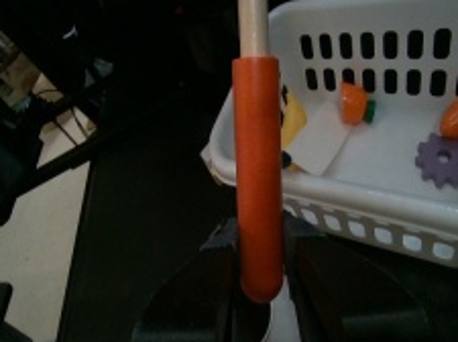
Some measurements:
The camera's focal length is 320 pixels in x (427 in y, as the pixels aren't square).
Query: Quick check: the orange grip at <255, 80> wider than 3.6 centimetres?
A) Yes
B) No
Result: B)
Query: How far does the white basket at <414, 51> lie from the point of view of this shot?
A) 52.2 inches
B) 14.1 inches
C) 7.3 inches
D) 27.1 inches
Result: B)
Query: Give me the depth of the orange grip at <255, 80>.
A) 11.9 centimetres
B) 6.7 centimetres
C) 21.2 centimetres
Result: A)
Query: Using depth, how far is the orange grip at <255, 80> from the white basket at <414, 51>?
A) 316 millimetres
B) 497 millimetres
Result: A)
